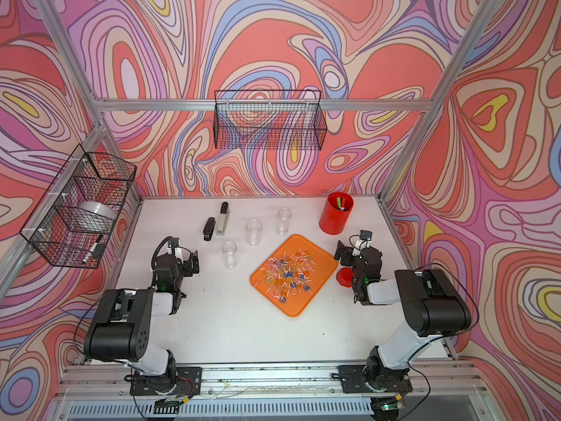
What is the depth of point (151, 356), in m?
0.575
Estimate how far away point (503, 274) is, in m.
0.670
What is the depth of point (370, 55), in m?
0.820
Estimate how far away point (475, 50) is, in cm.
76.4
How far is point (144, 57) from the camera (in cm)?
81.5
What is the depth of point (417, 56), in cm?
81.1
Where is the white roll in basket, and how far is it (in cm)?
(88, 215), 71.1 cm
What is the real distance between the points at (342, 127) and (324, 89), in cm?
17.6
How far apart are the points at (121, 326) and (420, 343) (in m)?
0.596
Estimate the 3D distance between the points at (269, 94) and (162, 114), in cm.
40.4
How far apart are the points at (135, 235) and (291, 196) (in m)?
0.736
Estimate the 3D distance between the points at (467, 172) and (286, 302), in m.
0.695
